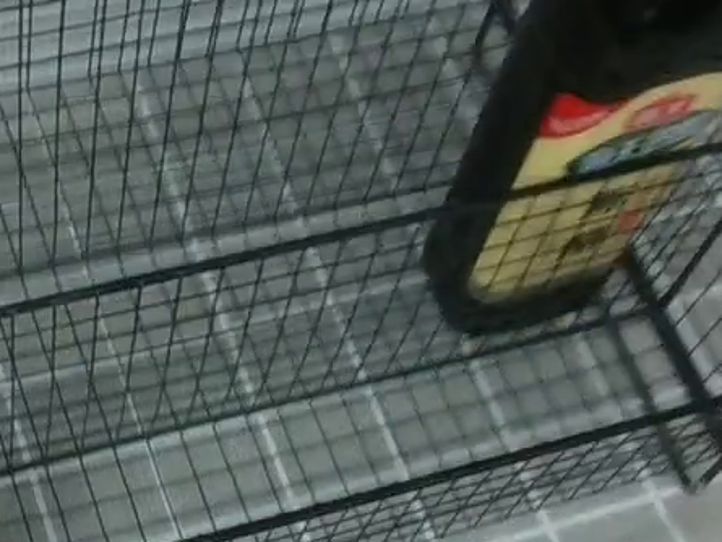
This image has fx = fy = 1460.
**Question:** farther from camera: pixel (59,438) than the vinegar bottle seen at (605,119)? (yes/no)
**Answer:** yes

